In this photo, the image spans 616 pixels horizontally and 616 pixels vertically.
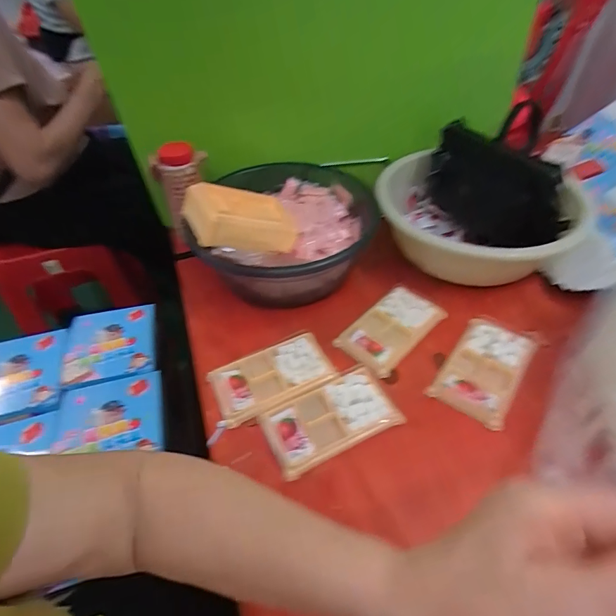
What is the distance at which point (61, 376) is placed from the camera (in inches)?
25.66

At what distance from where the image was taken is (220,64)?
1.204 ft

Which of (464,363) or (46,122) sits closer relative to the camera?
(464,363)

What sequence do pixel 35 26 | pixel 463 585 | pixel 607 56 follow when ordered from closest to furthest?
pixel 463 585
pixel 607 56
pixel 35 26

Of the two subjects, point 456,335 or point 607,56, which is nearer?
point 456,335

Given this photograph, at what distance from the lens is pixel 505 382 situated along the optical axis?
0.45m

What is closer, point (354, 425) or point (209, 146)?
point (354, 425)

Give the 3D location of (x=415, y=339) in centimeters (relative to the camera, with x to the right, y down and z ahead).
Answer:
(13.8, 4.0, 50.1)

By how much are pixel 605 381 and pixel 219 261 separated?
0.41m

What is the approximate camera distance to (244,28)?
0.972 feet

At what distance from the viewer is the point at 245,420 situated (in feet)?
1.42

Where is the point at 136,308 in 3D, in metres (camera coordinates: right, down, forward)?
(-0.326, 0.001, 0.744)

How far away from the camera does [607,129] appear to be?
64.8 cm

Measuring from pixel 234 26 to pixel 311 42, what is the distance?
138mm

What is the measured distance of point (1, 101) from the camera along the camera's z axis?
0.77 meters

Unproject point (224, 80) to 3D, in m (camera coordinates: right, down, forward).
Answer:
(-0.087, -0.239, 0.412)

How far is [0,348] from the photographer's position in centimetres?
69.9

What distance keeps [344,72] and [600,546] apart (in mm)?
543

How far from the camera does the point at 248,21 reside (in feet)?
0.93

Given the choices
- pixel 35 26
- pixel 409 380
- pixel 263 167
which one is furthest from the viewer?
pixel 35 26

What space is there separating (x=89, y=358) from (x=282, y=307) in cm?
36.9

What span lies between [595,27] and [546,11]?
18.0cm

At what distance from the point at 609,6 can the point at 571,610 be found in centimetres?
102.7
